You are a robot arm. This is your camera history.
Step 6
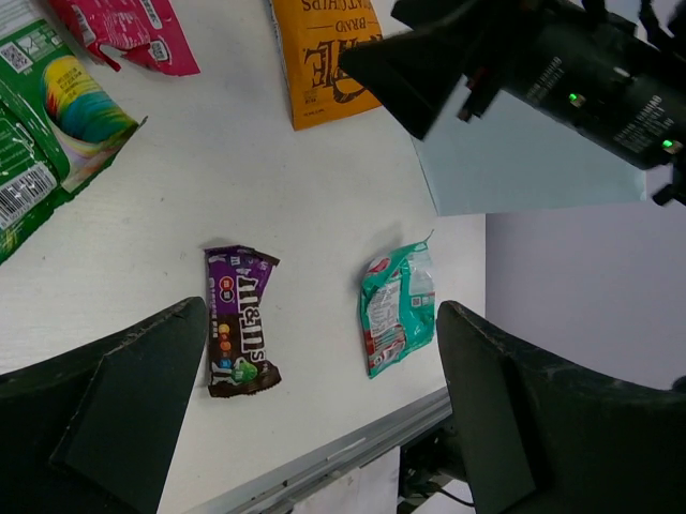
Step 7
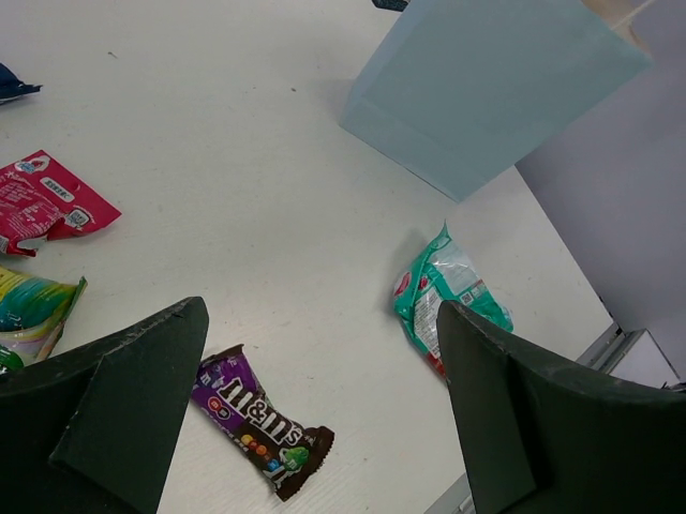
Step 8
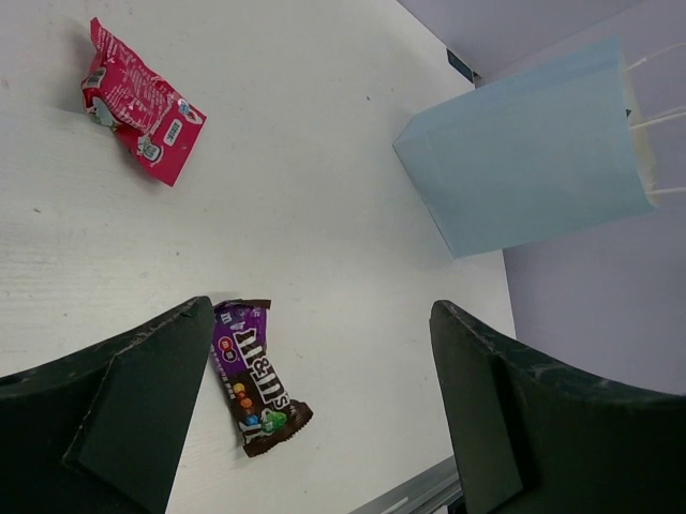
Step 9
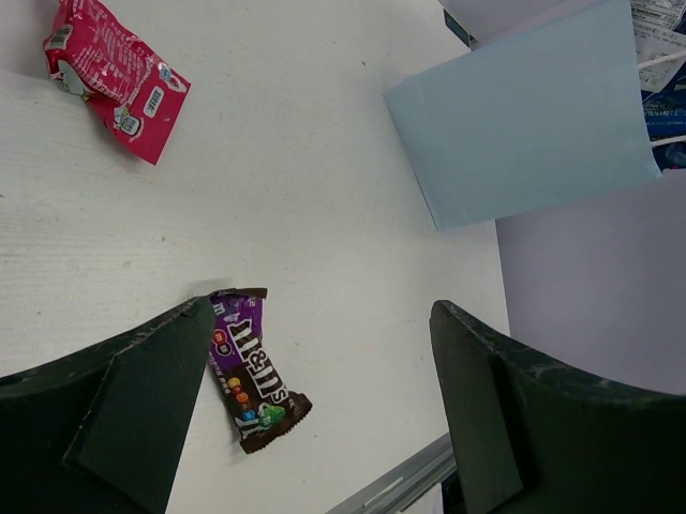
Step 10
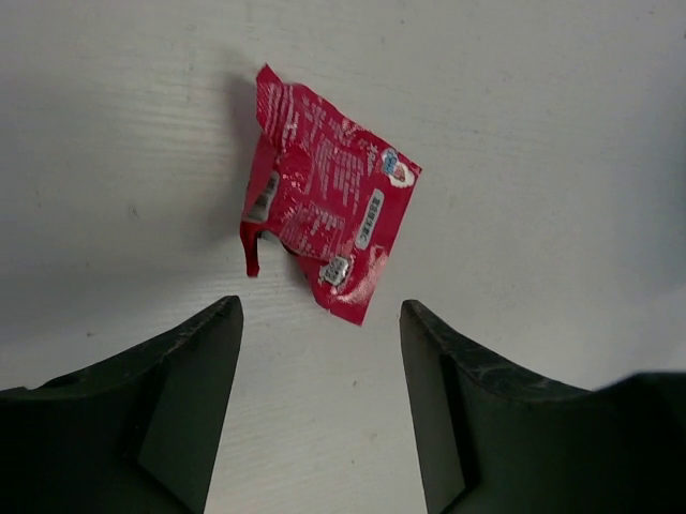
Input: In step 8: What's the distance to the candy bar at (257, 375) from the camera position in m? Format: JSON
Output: {"estimate_m": 0.324}
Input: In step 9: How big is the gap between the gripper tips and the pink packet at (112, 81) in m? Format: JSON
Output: {"estimate_m": 0.213}
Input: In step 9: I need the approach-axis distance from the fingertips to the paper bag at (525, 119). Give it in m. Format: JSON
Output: {"estimate_m": 0.348}
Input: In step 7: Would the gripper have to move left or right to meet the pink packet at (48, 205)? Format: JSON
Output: {"estimate": "left"}
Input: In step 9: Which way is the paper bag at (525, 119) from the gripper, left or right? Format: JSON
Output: {"estimate": "right"}
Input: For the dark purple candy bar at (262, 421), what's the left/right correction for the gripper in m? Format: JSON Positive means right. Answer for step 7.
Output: {"right_m": -0.049}
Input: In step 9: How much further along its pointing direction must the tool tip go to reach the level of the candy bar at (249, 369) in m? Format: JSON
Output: {"estimate_m": 0.049}
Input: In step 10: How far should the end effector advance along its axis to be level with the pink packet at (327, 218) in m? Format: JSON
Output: {"estimate_m": 0.044}
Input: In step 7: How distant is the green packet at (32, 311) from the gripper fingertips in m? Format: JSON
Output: {"estimate_m": 0.225}
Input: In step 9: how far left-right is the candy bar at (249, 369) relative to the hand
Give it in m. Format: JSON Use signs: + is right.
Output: {"right_m": -0.057}
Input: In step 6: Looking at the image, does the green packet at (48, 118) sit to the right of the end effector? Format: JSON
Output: {"estimate": false}
